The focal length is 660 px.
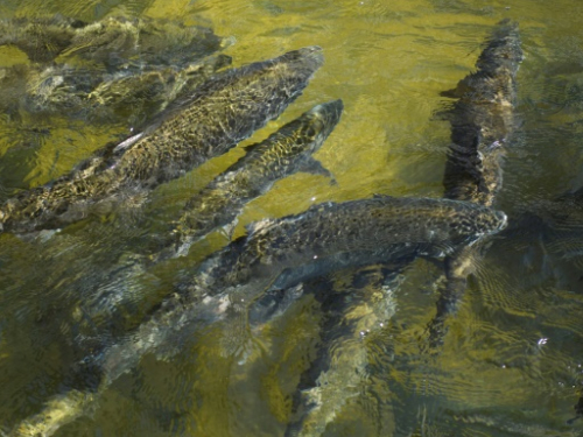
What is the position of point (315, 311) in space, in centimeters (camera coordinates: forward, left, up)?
(458, -16, -64)

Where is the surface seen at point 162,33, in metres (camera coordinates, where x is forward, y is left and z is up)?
(7.32, 1.42, 2.05)

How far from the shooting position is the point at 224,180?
5524 millimetres

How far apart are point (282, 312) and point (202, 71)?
3184mm

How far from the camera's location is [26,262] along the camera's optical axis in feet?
15.7

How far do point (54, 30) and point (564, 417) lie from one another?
6.17m

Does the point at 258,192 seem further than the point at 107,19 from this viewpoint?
No

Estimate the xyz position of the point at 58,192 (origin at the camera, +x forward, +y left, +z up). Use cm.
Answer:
(514, 181, 20)

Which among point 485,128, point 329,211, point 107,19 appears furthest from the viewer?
point 107,19

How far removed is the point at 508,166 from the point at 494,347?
1.94 meters

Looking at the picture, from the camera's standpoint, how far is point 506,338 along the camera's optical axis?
452 centimetres

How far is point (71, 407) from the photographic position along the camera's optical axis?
389cm

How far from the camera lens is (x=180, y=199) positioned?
546cm

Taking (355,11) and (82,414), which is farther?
(355,11)

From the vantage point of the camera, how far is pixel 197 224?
16.8 ft

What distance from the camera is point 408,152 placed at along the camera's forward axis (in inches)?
239

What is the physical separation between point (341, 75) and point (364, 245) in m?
2.74

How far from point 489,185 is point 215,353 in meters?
2.65

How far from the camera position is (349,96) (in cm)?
662

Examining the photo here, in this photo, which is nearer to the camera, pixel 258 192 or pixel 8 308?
pixel 8 308

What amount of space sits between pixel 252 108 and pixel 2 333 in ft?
9.64

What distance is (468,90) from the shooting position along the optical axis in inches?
257

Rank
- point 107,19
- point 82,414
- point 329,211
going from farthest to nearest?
point 107,19
point 329,211
point 82,414
